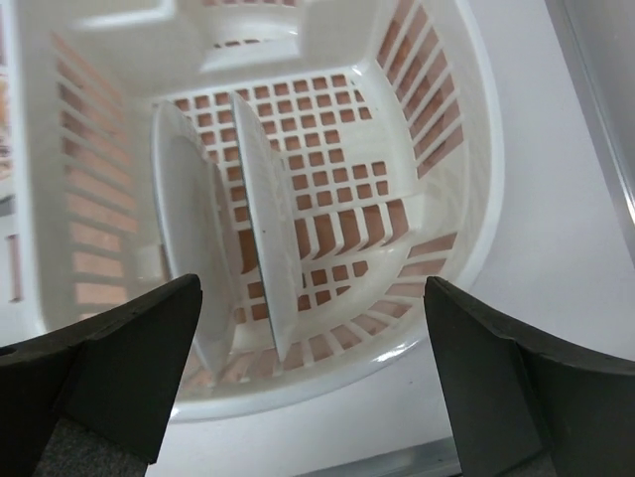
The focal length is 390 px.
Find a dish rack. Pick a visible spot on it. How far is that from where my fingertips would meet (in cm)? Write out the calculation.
Where the fingertips would meet: at (310, 286), depth ≈ 14.9 cm
Dish rack: at (371, 93), depth ≈ 43.4 cm
Forward = object depth − fingertip depth = 43.4 − 14.9 = 28.5 cm
Right of the fingertips ≈ 5.6 cm
Down from the fingertips ≈ -17.7 cm
Distance = √(forward² + right² + down²) = √(28.5² + 5.6² + (-17.7)²) = 34.0 cm
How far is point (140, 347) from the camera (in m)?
0.10
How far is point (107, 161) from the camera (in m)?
0.34
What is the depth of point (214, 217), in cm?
25.0
